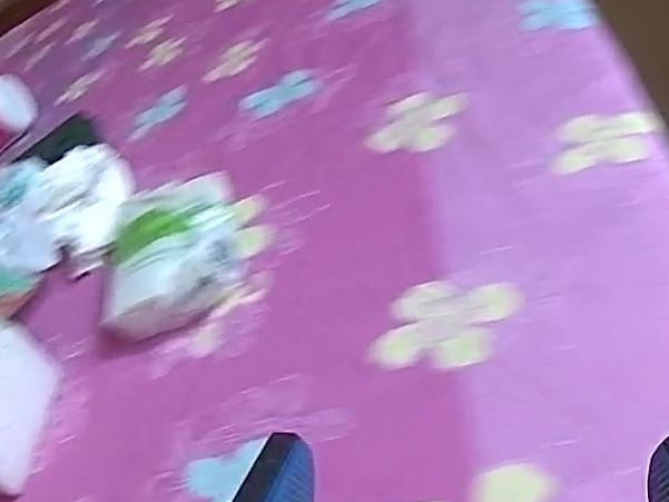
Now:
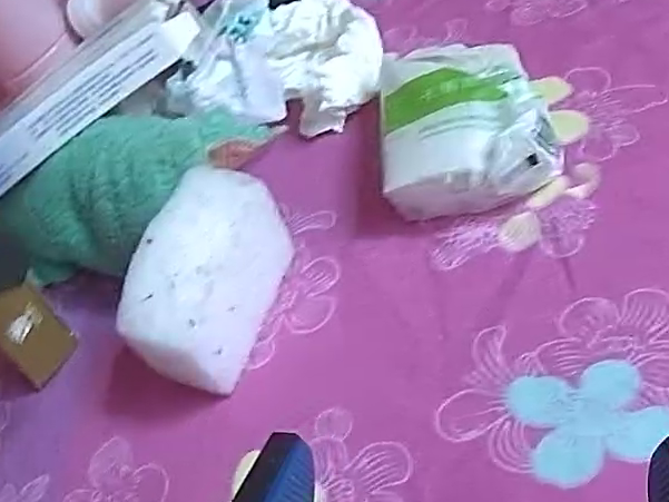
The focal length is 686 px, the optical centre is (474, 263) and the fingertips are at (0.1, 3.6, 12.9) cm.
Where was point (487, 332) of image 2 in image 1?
[179, 425]
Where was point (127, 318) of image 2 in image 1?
out of view
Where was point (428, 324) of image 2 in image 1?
[142, 423]
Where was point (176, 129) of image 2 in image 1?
out of view
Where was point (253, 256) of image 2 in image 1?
[16, 385]
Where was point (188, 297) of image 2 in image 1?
out of view
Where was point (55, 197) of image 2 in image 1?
out of view
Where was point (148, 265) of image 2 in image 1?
out of view
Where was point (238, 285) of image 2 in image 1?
[8, 409]
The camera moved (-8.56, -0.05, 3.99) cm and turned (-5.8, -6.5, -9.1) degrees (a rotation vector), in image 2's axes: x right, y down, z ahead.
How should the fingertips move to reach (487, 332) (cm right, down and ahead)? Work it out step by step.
In image 1: (179, 425)
Lens distortion: too large to triangulate
Depth ≈ 18.9 cm
Right of the camera = (x - centre x) * depth / focal length = (487 - 474) * 18.9 / 686 = 0.4 cm
Down from the camera = (y - centre y) * depth / focal length = (332 - 263) * 18.9 / 686 = 1.9 cm
Offset = (right, down, depth) - fingertips = (0.4, 1.9, 18.9) - (0.1, 3.6, 12.9) = (0.3, -1.7, 6.0) cm
Would the fingertips close on that exact spot? no
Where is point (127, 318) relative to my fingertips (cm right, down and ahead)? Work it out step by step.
In image 1: out of view, so can't triangulate
Depth ≈ 17.7 cm
Right of the camera ≈ -9.9 cm
Down from the camera ≈ 1.6 cm
Offset = (right, down, depth) - fingertips = (-9.9, 1.6, 17.7) - (0.1, 3.6, 12.9) = (-10.0, -2.0, 4.8) cm
Would the fingertips close on that exact spot? no
